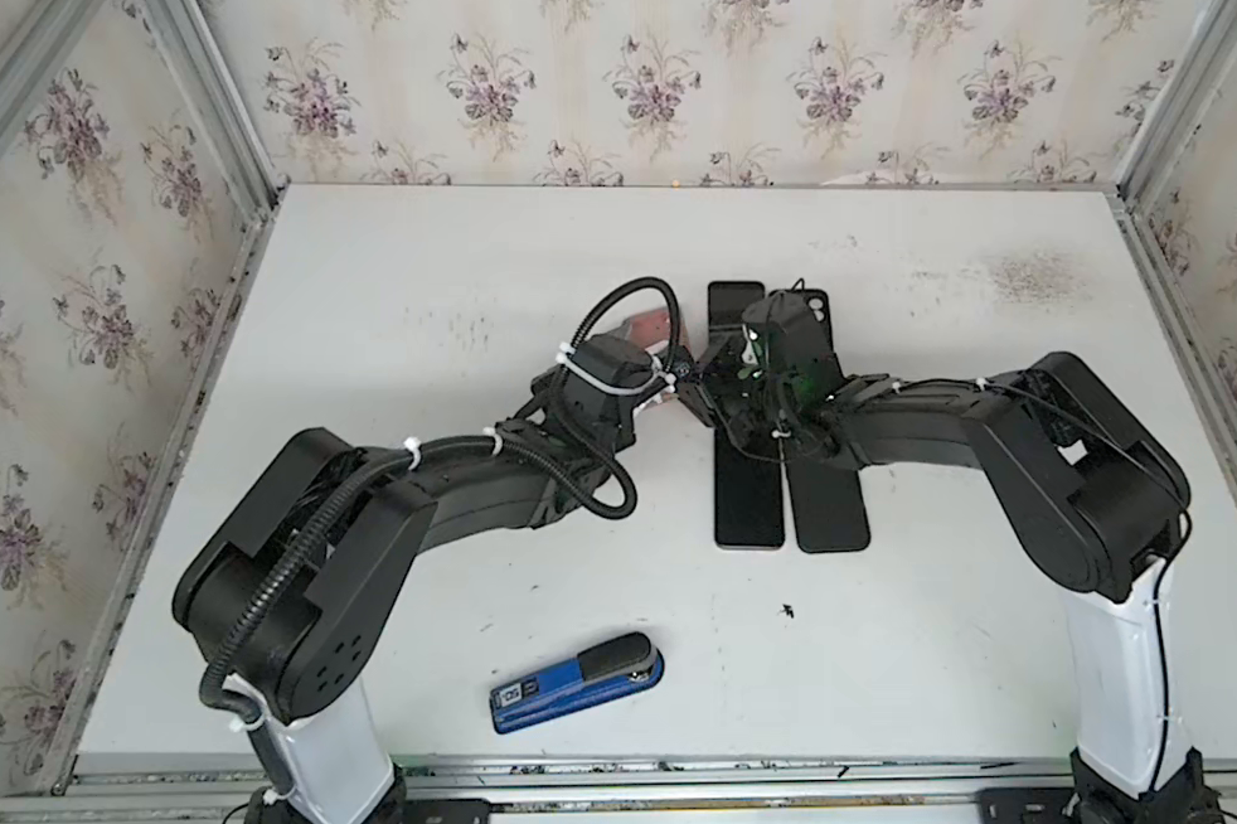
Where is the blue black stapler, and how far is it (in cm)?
(629, 660), 79.1 cm
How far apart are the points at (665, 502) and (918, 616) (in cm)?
26.8
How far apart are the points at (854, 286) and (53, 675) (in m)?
0.916
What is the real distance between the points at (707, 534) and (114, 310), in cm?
65.6
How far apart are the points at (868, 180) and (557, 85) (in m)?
0.448
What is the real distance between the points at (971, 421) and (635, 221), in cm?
71.8
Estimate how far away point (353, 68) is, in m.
1.156
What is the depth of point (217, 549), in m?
0.488
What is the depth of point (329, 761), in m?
0.567
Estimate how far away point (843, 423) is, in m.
0.752
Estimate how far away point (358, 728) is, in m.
0.584
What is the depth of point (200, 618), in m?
0.478
